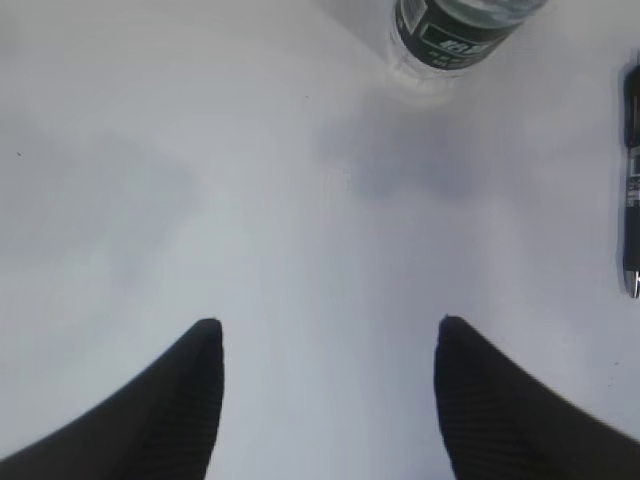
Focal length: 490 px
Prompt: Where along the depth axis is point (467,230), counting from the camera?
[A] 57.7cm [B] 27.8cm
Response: [B]

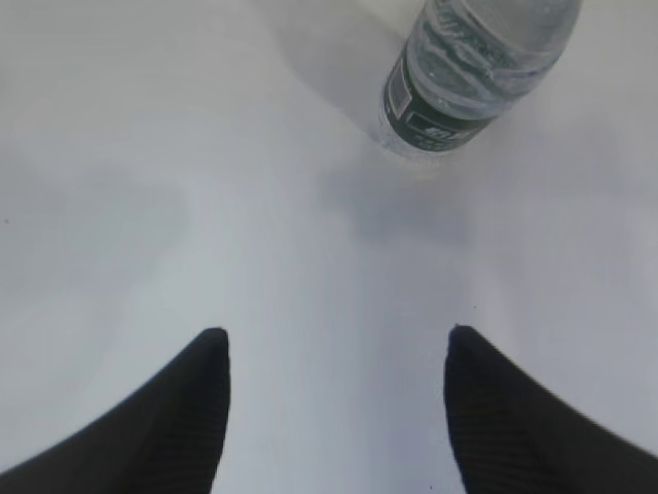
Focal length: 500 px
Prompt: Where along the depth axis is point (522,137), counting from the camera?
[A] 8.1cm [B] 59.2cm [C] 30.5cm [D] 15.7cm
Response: [C]

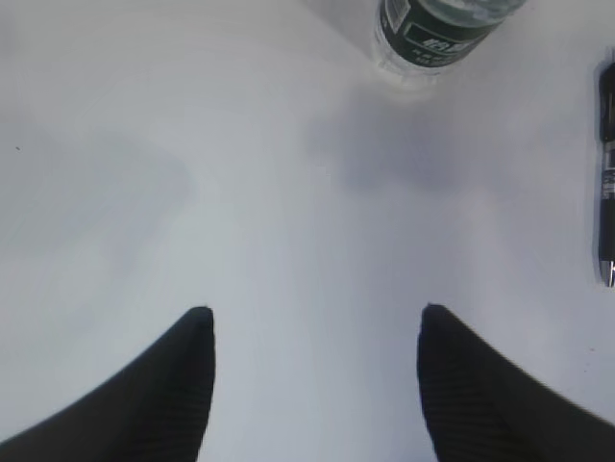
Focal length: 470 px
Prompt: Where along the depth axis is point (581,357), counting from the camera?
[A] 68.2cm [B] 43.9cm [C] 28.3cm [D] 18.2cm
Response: [C]

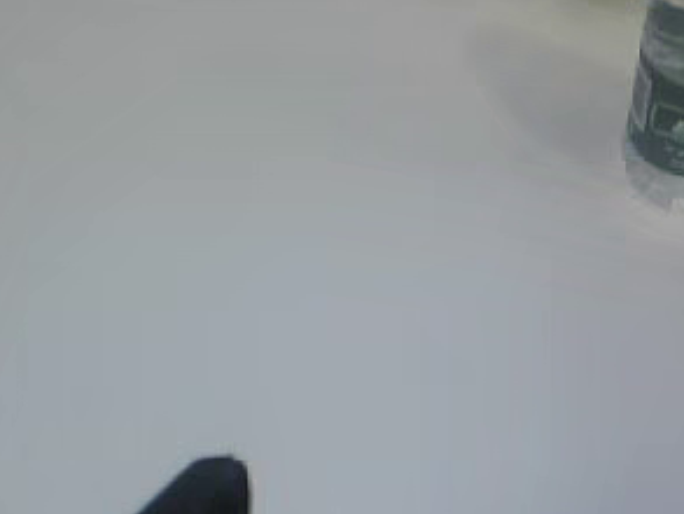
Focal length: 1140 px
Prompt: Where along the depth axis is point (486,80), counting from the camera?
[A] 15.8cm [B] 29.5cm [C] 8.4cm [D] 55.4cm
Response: [D]

